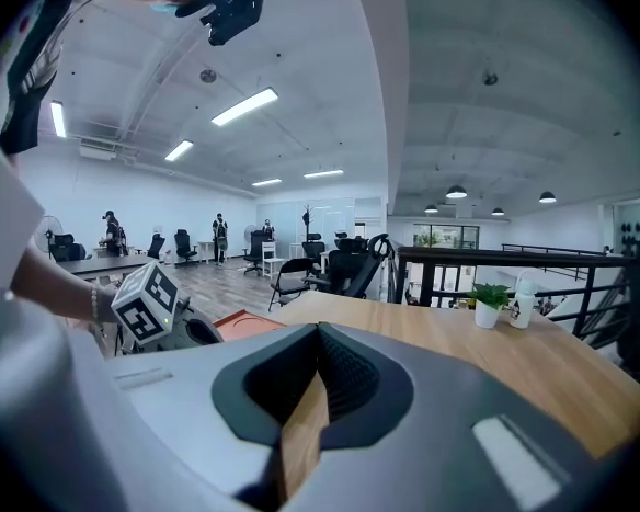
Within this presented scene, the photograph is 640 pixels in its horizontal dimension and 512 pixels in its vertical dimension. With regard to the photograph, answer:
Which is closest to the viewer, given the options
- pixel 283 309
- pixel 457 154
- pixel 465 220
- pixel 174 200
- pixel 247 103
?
pixel 283 309

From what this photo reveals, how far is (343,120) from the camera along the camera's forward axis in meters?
2.996

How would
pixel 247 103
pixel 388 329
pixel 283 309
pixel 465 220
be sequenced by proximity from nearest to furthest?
pixel 388 329, pixel 283 309, pixel 247 103, pixel 465 220

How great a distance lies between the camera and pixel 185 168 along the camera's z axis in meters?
3.685

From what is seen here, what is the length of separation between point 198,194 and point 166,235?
5.535 feet

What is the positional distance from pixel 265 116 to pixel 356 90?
1.974 m

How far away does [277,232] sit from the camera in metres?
5.868

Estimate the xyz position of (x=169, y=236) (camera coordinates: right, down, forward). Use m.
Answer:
(-4.491, -0.516, 3.923)

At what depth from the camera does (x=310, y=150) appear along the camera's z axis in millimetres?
4428

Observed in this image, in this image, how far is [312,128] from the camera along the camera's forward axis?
131.73 inches

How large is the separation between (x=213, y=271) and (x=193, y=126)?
12.199 ft

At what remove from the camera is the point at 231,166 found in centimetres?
493.7

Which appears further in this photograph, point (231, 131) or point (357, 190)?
point (357, 190)

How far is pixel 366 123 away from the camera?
9.963 feet

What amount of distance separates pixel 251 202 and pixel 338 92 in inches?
206.35

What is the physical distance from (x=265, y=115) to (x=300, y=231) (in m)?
3.665

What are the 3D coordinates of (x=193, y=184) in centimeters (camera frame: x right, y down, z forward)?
(-411.1, -225.0, 432.0)

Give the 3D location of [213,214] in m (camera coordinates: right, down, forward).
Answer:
(-3.714, -1.404, 5.072)

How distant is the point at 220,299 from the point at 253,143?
408.0cm

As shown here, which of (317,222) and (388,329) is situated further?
(317,222)

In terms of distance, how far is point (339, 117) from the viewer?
2.918 m

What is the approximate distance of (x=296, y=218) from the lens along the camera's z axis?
569.7 cm
